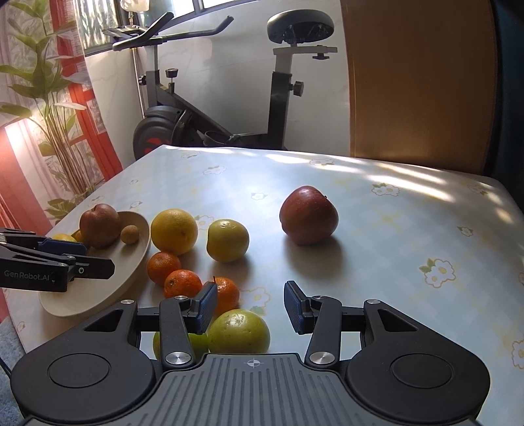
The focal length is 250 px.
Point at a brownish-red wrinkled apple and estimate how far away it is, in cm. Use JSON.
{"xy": [308, 216], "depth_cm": 23.8}
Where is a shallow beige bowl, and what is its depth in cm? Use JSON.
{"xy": [86, 296], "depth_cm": 25.3}
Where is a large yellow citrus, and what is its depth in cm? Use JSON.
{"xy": [173, 228], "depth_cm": 26.3}
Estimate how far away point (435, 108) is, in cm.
32.0
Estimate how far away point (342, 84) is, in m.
0.858
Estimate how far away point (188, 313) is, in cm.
9.8
